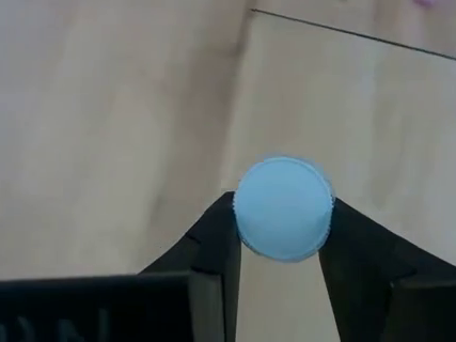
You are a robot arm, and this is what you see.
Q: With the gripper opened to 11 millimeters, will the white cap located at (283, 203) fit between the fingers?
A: Nope
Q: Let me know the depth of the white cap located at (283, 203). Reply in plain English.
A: 91 millimeters or so.
